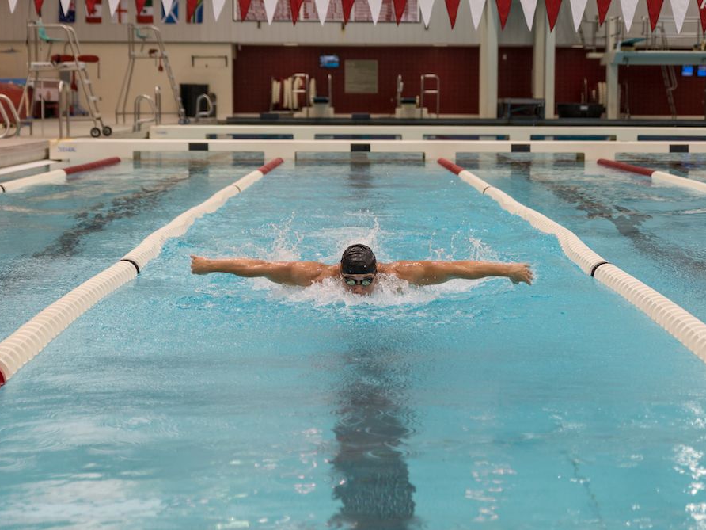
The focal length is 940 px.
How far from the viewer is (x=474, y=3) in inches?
408

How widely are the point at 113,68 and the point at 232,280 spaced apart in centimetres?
1756

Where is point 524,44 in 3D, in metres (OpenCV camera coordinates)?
(3.86, -4.95, 21.07)

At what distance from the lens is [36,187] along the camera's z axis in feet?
30.2

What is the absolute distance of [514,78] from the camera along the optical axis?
21806 mm

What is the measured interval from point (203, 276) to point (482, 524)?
10.1 feet

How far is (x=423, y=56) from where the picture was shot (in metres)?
21.7

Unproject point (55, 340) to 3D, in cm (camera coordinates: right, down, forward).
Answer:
(-117, 30, 370)

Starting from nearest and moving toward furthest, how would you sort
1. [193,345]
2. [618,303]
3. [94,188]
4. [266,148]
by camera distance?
[193,345], [618,303], [94,188], [266,148]

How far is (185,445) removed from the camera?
2.55 meters

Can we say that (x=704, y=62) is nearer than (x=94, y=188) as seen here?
No

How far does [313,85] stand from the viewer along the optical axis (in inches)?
817

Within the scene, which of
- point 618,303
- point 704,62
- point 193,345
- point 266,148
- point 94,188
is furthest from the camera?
point 704,62

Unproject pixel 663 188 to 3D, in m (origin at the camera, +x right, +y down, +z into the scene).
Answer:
(3.07, -0.75, 9.24)

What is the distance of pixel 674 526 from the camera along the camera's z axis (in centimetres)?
204

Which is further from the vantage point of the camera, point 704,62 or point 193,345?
point 704,62

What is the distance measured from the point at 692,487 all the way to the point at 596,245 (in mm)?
3857

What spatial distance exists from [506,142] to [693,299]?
8266 mm

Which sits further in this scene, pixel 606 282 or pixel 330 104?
pixel 330 104

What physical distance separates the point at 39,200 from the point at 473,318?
529 centimetres

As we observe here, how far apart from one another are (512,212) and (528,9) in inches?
145

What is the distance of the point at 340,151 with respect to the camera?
41.8ft

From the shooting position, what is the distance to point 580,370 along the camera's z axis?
10.8 ft
